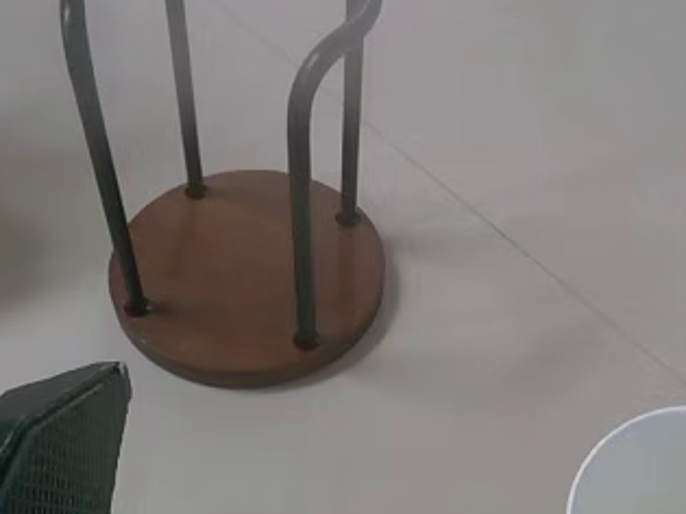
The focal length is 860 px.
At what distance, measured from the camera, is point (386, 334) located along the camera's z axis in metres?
0.32

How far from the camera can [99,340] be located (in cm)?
30.9

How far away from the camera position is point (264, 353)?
0.984ft

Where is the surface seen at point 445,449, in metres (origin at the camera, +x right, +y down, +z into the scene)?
(0.034, 0.064, 0.284)

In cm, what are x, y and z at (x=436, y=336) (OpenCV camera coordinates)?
(3.5, 3.0, 31.7)

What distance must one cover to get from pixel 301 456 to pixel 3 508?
0.715 ft

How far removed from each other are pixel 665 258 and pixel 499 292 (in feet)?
0.24

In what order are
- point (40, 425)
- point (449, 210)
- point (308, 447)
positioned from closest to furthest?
point (40, 425)
point (308, 447)
point (449, 210)

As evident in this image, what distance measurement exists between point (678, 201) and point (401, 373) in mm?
155

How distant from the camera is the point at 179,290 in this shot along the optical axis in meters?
0.32

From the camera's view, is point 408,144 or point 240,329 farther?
point 408,144

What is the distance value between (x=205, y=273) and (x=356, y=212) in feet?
0.21

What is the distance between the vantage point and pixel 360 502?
27.0 cm

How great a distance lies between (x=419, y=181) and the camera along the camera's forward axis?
14.67 inches

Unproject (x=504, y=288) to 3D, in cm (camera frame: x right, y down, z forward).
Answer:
(6.2, 1.3, 33.3)

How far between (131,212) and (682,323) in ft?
0.73

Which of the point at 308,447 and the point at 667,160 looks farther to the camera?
the point at 667,160

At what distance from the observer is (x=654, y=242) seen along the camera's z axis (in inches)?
13.90

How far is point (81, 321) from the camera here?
31.5cm

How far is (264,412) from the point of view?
29.1 centimetres

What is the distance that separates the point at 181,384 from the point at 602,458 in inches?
6.10

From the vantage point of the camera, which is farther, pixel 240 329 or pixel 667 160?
pixel 667 160

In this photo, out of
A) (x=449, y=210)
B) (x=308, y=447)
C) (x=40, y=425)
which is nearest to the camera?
(x=40, y=425)
